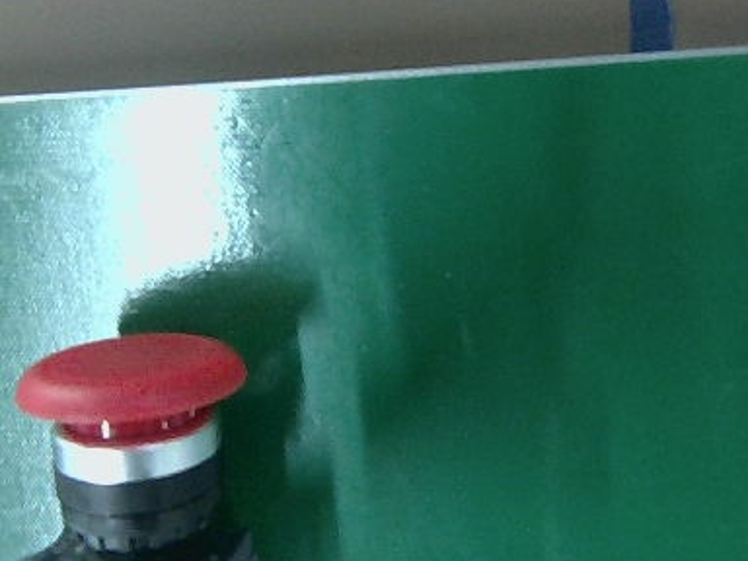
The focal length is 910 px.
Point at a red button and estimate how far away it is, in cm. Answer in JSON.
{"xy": [147, 376], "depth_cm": 15.5}
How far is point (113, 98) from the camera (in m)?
0.17
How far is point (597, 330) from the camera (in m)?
0.16
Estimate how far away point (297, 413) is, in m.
0.18
